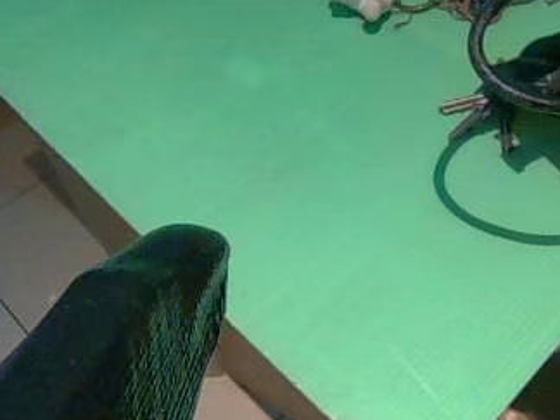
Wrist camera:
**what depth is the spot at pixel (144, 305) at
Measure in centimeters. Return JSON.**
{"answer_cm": 7.5}

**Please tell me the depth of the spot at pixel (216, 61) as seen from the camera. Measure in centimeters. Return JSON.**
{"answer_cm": 41.6}

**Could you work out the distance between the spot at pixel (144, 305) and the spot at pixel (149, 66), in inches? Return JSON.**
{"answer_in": 14.2}

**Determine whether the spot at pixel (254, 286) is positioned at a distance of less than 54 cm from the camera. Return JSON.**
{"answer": true}

